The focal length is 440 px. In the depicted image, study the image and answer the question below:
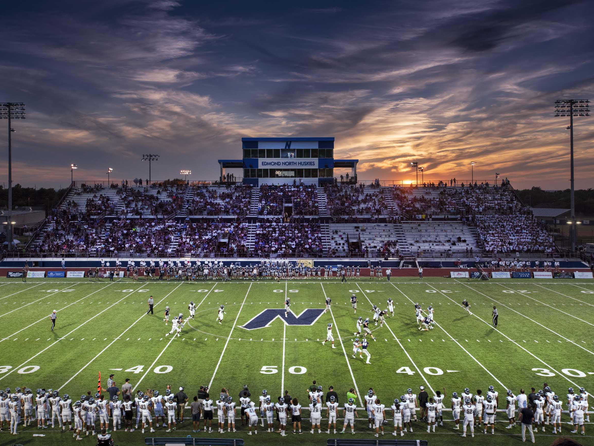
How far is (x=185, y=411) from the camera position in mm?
16031

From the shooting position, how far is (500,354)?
20819 mm

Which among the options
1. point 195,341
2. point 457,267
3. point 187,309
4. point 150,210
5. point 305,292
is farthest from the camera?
point 150,210

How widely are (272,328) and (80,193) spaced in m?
46.2

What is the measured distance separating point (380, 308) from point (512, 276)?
19.1 metres

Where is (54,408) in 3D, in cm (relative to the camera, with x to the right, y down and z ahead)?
(-811, 618, 1453)

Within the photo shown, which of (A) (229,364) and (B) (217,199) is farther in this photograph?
(B) (217,199)

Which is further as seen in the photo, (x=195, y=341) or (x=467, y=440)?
(x=195, y=341)

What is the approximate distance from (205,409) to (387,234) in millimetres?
39879

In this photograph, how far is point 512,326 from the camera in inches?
991

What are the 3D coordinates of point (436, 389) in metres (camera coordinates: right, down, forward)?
(5.37, 6.37, 16.86)

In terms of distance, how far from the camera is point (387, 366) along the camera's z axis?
19.3 m

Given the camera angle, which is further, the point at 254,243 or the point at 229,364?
the point at 254,243

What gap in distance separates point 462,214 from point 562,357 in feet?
121

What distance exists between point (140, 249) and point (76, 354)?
2717 centimetres

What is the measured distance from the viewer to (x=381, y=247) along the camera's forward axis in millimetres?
48677

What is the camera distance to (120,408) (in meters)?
14.7

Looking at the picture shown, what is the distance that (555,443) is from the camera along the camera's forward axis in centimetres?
272

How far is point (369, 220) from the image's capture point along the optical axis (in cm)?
5395

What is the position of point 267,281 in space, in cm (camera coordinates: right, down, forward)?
(-261, 528, 3925)

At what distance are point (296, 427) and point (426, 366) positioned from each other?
734 centimetres

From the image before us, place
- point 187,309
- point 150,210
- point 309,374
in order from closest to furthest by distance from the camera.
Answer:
point 309,374, point 187,309, point 150,210

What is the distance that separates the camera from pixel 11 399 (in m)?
14.3
